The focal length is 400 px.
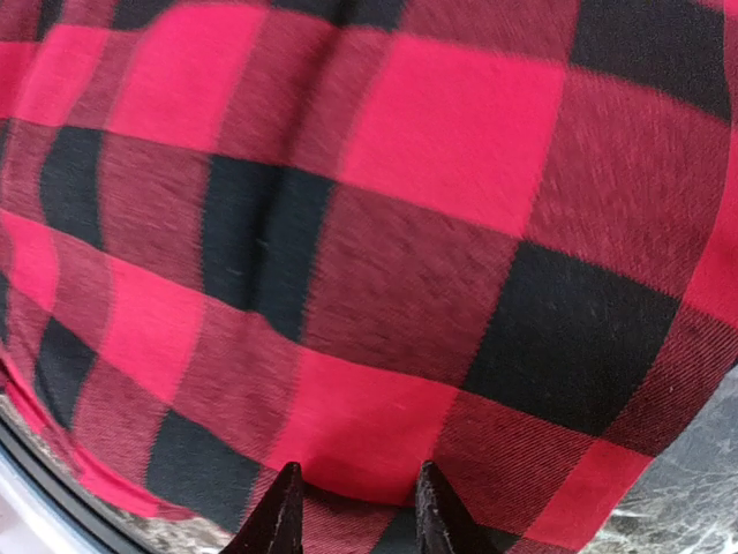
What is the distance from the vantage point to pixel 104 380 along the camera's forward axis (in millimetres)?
120

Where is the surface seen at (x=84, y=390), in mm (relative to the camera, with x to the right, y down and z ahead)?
(-104, 43, 121)

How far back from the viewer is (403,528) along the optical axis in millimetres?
97

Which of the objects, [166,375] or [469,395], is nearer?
[469,395]

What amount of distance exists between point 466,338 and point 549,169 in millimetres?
42

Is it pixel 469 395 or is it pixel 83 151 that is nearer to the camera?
pixel 469 395

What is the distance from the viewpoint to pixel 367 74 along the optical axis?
0.278 feet

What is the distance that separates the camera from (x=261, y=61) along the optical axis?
8.9 cm

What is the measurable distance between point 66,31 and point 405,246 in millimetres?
167

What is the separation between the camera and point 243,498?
10.4cm

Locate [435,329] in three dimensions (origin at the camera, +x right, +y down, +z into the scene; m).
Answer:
(0.017, 0.012, 0.088)

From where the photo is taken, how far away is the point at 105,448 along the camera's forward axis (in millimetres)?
117

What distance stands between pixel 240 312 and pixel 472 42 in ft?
0.296

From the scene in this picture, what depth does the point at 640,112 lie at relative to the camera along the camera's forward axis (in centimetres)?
6.7

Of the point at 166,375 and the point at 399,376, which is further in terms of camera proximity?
the point at 166,375

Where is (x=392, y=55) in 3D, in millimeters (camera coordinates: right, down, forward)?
(8, -52, 83)

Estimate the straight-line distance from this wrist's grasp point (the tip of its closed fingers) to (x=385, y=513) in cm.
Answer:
1.7

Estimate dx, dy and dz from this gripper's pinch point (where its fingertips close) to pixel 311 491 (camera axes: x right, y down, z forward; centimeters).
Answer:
(-1.4, 0.9, 0.8)

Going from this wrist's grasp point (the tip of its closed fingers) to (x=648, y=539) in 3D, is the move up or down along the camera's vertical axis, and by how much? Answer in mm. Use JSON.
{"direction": "down", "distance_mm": 34}

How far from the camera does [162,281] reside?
110 mm

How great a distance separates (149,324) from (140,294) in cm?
1.0

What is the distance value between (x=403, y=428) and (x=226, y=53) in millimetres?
109

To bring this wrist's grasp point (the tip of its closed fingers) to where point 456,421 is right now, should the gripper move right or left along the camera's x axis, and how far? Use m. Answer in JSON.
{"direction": "right", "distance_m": 0.023}

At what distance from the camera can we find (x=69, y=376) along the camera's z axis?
0.406ft

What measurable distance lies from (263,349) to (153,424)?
0.175 feet
